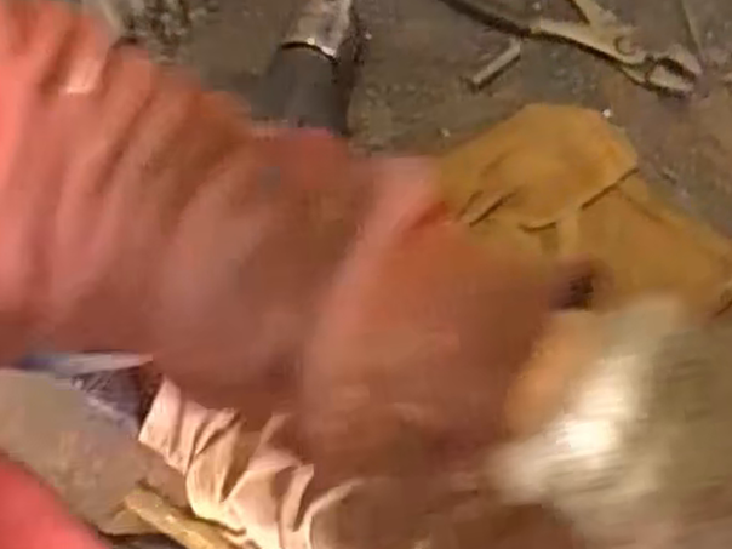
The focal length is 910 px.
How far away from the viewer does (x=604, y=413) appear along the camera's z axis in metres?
0.199

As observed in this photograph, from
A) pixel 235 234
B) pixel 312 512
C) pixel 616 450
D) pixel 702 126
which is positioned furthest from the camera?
pixel 702 126

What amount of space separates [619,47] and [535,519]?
30.1cm

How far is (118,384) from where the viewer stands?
49.7 cm

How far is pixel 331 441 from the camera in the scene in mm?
260

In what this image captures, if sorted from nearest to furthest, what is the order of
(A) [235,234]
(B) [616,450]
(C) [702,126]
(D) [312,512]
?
(B) [616,450], (A) [235,234], (D) [312,512], (C) [702,126]

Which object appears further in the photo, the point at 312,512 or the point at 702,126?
the point at 702,126

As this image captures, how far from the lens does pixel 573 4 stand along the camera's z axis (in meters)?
0.560

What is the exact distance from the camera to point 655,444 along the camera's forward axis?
7.70 inches

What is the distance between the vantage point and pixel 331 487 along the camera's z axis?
0.462 metres

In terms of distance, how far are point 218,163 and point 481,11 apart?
0.359 m

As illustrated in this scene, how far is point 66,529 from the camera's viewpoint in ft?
1.261

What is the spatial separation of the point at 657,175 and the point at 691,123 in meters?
0.044

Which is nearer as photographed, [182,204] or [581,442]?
[581,442]

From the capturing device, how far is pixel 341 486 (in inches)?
18.21

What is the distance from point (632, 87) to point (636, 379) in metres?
0.384

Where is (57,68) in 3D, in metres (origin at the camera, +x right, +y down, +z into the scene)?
(-0.086, -0.059, 0.270)

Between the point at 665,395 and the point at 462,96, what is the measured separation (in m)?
0.383

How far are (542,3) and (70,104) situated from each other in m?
0.379

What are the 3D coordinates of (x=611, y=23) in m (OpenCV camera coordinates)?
(0.154, -0.158, 0.549)

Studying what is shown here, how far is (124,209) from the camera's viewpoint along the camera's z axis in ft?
0.852

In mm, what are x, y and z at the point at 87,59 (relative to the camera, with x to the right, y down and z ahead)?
(-79, -62, 273)
